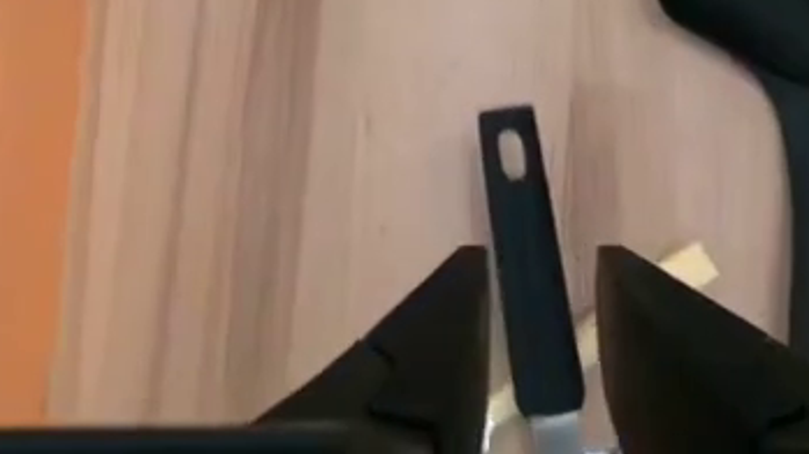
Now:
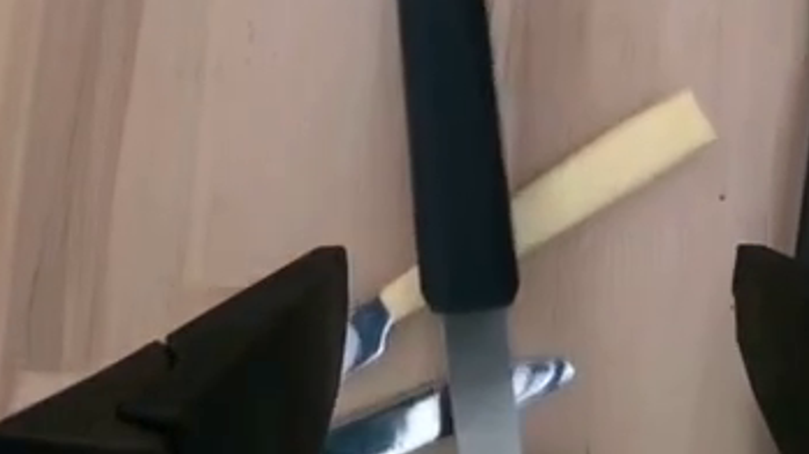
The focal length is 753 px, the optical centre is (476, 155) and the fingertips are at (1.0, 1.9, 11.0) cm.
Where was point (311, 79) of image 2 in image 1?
[424, 250]
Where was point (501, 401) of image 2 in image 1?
out of view
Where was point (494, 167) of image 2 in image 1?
[564, 310]
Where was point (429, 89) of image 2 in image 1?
[515, 258]
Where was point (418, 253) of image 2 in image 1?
[511, 374]
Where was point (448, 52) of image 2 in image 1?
[526, 232]
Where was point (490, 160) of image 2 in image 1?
[560, 305]
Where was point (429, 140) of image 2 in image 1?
[517, 294]
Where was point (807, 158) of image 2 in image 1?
[790, 287]
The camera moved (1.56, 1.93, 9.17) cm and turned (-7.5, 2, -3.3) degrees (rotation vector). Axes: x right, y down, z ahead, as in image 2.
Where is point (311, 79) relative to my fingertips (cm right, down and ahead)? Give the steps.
In image 1: (424, 250)
Lens distortion: small
With the camera's turn undone = (424, 250) rotated by (7.5, -2, 3.3) degrees = (395, 147)
Disparity in x = 395 - 311 = 84 px
Pixels from centre = 395 - 476 = -81 px
Depth = (focal length * move right - pixels from centre * move ahead) / disparity = (753 * 1.56 - (-81) * 9.17) / 84 = (1174.68 - (-742.77)) / 84 = 1917.45 / 84 = 22.8 cm
Right of the camera = (x - centre x) * depth / focal length = (311 - 476) * 22.8 / 753 = -5.0 cm
Down from the camera = (y - centre y) * depth / focal length = (79 - 155) * 22.8 / 753 = -2.3 cm
Offset = (right, down, depth) - fingertips = (-5.0, -2.3, 22.8) - (1.0, 1.9, 11.0) = (-6.0, -4.2, 11.8) cm
Between the fingers? no
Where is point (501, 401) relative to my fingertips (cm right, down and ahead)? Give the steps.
In image 1: out of view, so can't triangulate
Estimated depth ≈ 20.0 cm
Right of the camera = (x - centre x) * depth / focal length = (501 - 476) * 20.0 / 753 = 0.7 cm
Down from the camera = (y - centre y) * depth / focal length = (401 - 155) * 20.0 / 753 = 6.5 cm
Offset = (right, down, depth) - fingertips = (0.7, 6.5, 20.0) - (1.0, 1.9, 11.0) = (-0.3, 4.6, 9.0) cm
Between the fingers? no
